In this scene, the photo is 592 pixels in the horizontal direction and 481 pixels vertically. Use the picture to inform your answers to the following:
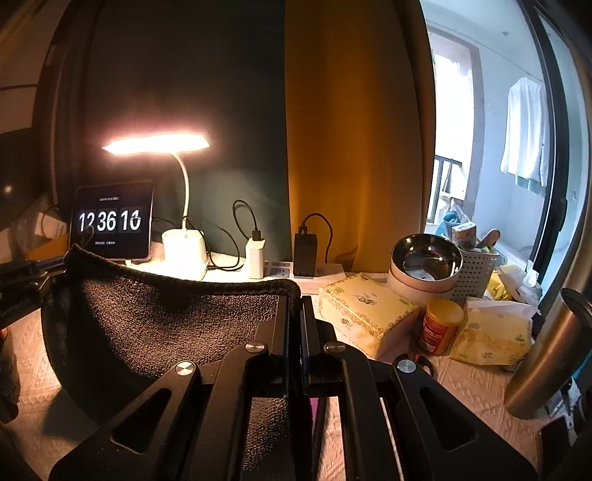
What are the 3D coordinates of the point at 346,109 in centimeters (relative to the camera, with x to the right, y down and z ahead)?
(8.8, -21.8, 32.4)

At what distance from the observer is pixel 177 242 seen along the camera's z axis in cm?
40.0

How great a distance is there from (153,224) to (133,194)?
0.091 metres

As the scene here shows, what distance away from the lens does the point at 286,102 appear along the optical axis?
34.6 cm

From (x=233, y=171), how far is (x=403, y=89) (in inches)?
13.15

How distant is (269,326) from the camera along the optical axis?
0.306 feet

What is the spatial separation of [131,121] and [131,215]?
0.223m

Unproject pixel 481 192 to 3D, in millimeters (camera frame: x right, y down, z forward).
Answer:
(1736, -458, 1543)

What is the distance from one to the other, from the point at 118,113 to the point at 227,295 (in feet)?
1.853

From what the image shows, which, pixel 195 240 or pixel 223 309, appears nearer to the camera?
pixel 223 309

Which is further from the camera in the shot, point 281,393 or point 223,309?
point 223,309

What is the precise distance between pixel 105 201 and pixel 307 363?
1.877 ft

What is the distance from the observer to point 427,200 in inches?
14.22

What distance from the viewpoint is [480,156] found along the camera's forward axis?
1.436 meters

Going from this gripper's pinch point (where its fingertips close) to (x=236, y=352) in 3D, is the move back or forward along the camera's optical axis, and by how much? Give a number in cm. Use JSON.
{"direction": "back", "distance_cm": 5.7}

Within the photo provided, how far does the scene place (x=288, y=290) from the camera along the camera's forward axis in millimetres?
128

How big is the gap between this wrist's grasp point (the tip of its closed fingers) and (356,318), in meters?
0.166

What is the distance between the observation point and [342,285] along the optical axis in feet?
1.063

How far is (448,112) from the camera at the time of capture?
149.0cm

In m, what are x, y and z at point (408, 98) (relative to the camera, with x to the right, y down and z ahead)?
(0.189, -0.236, 0.284)

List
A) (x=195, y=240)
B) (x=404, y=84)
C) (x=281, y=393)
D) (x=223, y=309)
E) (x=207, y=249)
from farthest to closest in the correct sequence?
1. (x=207, y=249)
2. (x=195, y=240)
3. (x=404, y=84)
4. (x=223, y=309)
5. (x=281, y=393)

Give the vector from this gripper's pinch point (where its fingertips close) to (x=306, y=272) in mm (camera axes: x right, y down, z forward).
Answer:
(21, 16, 264)

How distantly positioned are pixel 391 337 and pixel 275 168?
1.085ft

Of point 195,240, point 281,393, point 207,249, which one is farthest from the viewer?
point 207,249

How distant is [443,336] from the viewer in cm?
23.0

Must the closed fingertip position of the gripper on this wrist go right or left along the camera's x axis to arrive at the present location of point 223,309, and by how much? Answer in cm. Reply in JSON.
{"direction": "left", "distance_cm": 4.2}

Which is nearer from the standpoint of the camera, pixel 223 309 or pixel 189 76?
pixel 223 309
